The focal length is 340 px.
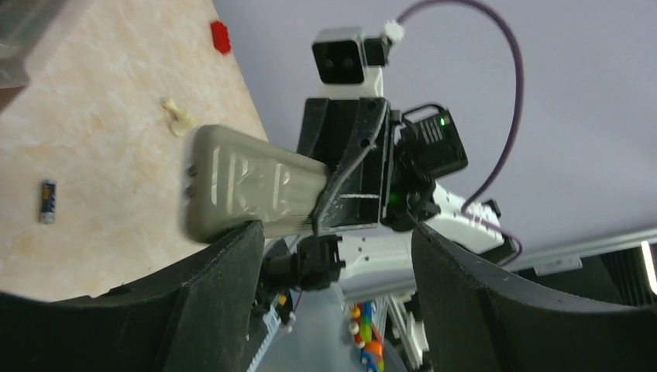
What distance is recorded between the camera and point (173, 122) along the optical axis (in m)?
0.51

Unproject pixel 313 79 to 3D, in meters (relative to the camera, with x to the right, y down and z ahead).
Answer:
(-0.050, -0.257, 0.807)

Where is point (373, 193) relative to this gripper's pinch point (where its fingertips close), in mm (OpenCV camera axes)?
(30, -14, 106)

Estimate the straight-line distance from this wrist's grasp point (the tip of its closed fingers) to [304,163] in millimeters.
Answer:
55

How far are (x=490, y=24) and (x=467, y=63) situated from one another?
8.5 centimetres

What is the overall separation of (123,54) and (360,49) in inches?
14.72

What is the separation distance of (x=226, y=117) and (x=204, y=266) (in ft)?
2.02

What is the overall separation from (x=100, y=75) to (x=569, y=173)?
0.89 m

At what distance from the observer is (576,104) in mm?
700

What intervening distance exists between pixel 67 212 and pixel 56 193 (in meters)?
0.02

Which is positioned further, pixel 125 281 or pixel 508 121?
pixel 508 121

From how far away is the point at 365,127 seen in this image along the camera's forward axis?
252 mm

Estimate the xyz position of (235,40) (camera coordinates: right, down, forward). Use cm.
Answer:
(-24.4, -35.8, 82.2)

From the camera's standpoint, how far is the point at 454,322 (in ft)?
0.30

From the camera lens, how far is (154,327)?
2.50 inches

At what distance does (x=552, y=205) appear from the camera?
30.26 inches

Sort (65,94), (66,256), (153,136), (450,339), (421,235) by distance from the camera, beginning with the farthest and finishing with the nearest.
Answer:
(153,136)
(65,94)
(66,256)
(421,235)
(450,339)

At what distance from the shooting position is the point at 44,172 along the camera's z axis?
32.2 centimetres

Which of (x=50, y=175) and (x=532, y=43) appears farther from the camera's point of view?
(x=532, y=43)

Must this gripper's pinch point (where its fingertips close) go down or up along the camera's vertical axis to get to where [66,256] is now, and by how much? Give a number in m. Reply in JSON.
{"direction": "down", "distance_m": 0.049}

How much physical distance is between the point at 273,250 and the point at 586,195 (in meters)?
0.70

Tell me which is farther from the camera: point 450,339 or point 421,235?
point 421,235

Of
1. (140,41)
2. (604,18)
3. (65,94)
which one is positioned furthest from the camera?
(604,18)

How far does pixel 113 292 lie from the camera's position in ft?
0.24

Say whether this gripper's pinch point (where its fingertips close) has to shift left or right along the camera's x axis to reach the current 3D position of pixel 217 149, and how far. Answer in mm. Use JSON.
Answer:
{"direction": "left", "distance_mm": 44}

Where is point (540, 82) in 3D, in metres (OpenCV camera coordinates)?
(0.438, -0.220, 0.704)

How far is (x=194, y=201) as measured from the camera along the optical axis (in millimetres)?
124
